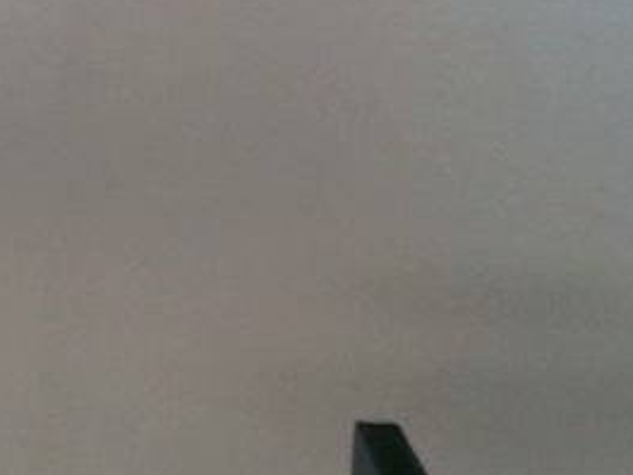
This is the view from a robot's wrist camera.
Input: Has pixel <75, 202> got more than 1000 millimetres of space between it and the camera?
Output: No.
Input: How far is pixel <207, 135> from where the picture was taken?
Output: Roughly 580 millimetres.
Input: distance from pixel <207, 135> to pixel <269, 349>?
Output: Roughly 145 millimetres.
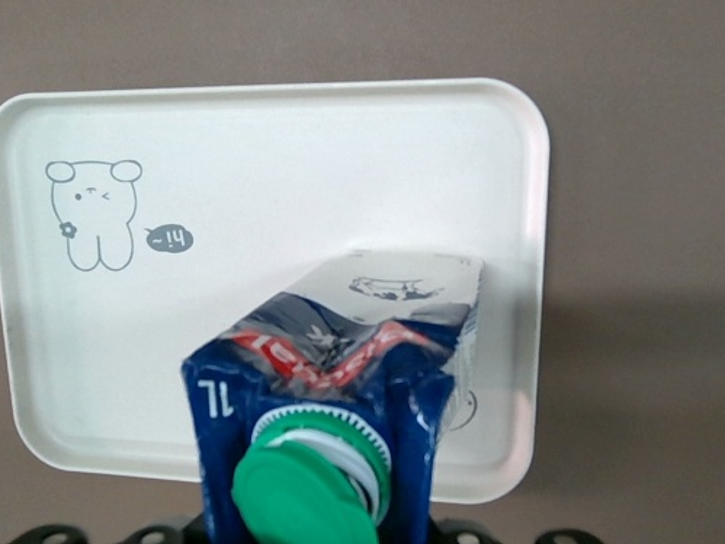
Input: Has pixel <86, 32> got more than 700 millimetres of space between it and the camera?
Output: No.
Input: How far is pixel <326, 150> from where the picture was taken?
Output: Roughly 295 millimetres.
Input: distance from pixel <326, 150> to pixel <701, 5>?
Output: Roughly 190 millimetres.
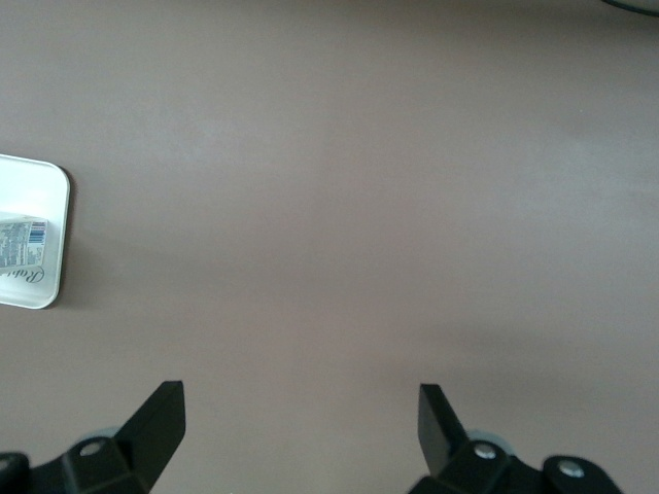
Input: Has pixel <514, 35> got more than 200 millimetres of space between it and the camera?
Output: Yes.
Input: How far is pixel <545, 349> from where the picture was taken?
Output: Roughly 594 millimetres.
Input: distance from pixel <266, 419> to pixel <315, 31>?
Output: Roughly 579 millimetres.
